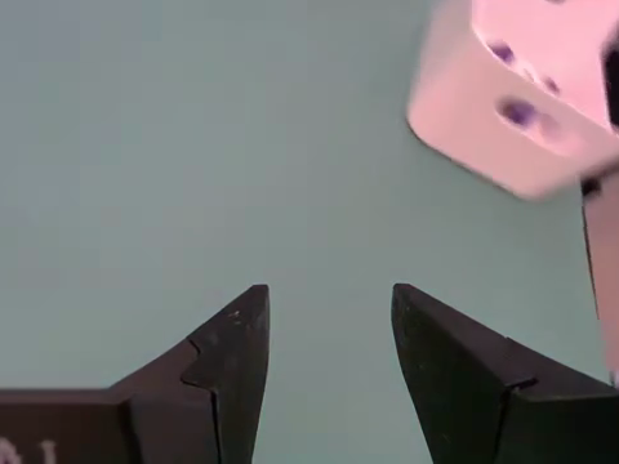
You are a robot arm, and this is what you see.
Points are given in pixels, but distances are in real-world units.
- measured distance the spot at pixel (343, 438) to the spot at pixel (10, 357): 6 in
- distance between the spot at pixel (107, 105) and the spot at pixel (357, 151): 6 in
- the spot at pixel (13, 356) distance from the spot at pixel (26, 246): 2 in
- the spot at pixel (26, 246) distance from viewpoint: 7 in
